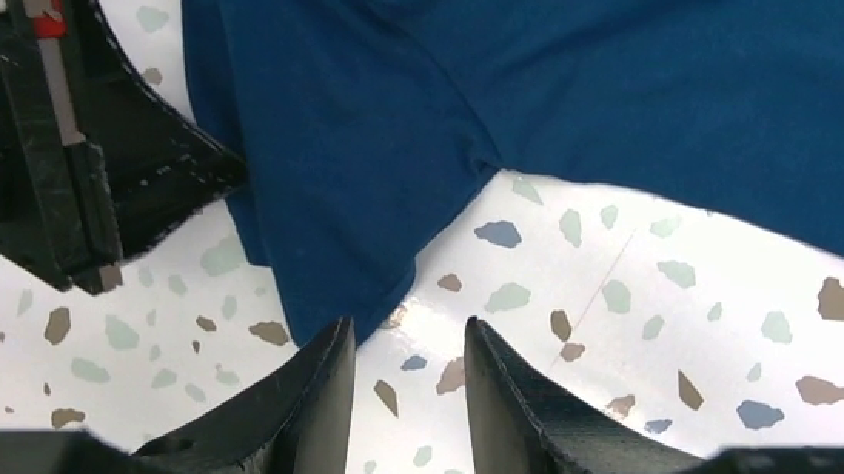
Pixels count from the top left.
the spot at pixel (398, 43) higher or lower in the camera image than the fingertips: higher
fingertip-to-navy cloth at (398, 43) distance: 5.7 inches
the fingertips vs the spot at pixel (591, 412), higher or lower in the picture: higher
